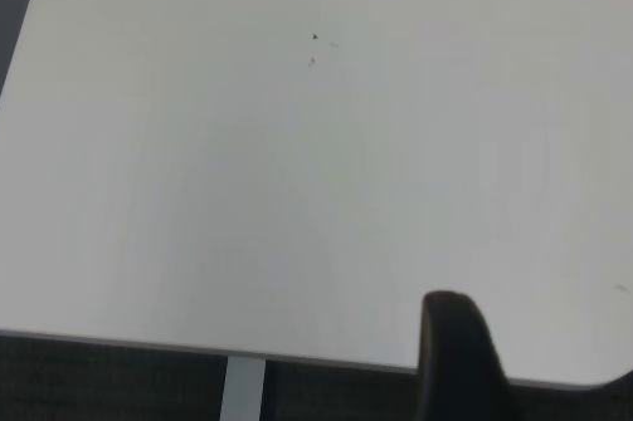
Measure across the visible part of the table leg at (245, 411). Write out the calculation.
True size ≈ 6.6 cm
Endpoints: (221, 409), (259, 413)
Size in pixels = √((259 − 221)² + (413 − 409)²) = 38 px
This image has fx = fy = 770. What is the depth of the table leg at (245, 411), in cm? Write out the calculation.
Depth = focal length × true size / size in pixels = 770 × 6.6 / 38 = 133.7 cm
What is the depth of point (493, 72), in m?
0.563
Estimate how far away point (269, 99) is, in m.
0.559
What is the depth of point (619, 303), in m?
0.485
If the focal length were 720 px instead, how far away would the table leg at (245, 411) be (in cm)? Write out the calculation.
Depth = focal length × true size / size in pixels = 720 × 6.6 / 38 = 125.1 cm
